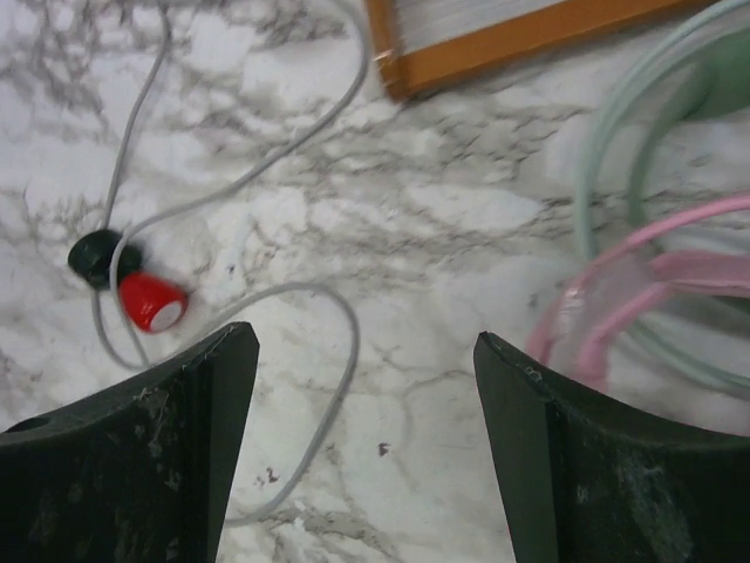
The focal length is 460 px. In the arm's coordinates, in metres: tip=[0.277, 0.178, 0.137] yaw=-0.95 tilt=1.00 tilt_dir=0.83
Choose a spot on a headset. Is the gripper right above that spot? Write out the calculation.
Headset: pixel (694, 76)
Where the gripper would land: (436, 337)
Offset right in the image ~ 0.124 m
Offset up in the image ~ 0.110 m
Image right, in the arm's axes = (cos(yaw), sin(yaw)) = (cos(-0.95), sin(-0.95)) = (0.582, -0.813)
Image up, in the arm's axes = (-sin(yaw), cos(yaw)) = (0.813, 0.582)
Move = offset right * image right + offset up * image up = 0.124 * (0.582, -0.813) + 0.110 * (0.813, 0.582) = (0.162, -0.037) m
New position = tip + move = (0.277, 0.178) + (0.162, -0.037) = (0.439, 0.141) m
Distance to move = sqrt(0.162**2 + (-0.037)**2) = 0.166 m
Lined up (within 0.02 m)? 0.166 >= 0.02, so no
